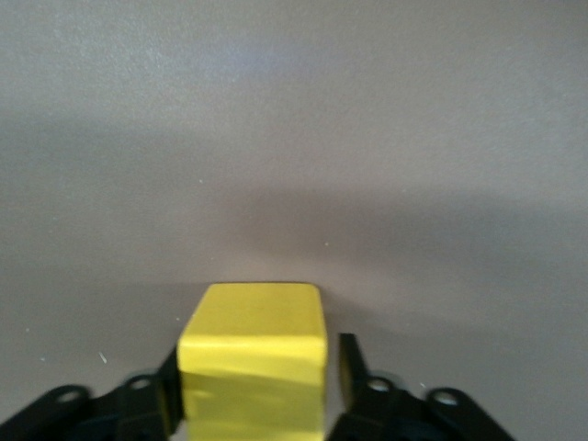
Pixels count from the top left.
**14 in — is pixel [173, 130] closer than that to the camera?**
Yes.

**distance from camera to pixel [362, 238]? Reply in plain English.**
The distance from the camera to pixel [362, 238] is 157 mm.

